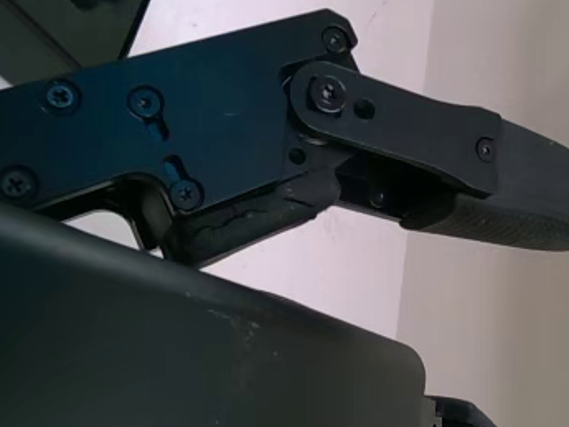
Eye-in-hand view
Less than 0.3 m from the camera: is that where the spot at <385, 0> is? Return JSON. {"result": false}
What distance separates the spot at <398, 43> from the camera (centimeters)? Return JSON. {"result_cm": 68.1}
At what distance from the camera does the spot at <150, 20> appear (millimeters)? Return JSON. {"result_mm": 341}
